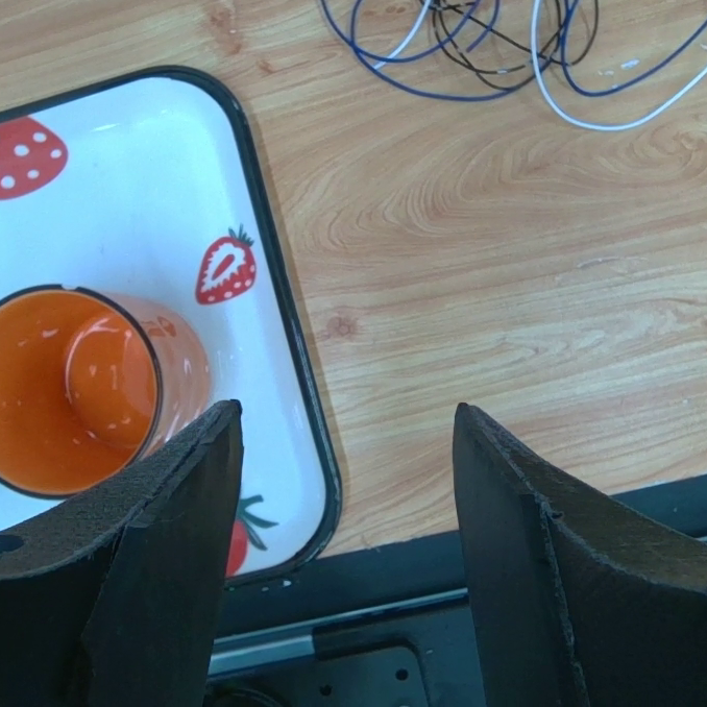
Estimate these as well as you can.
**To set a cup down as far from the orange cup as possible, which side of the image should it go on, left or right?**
Right

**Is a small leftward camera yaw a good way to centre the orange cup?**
Yes

